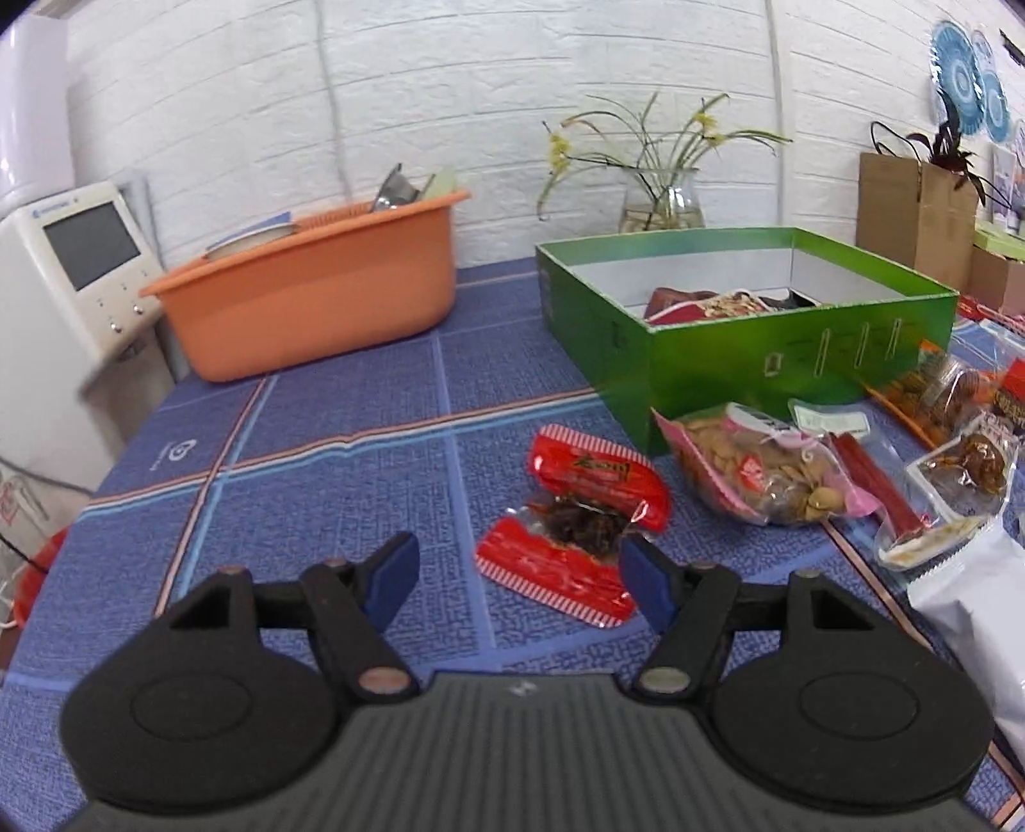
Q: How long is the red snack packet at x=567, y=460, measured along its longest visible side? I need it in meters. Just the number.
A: 0.067
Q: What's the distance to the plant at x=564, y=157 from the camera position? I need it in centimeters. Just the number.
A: 49.6
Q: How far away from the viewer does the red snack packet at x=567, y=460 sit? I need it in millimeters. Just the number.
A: 214
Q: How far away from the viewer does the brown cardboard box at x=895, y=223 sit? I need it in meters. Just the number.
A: 0.606
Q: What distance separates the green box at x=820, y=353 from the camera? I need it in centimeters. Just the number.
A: 22.7
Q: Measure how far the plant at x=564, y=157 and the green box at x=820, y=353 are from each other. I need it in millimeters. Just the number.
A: 402
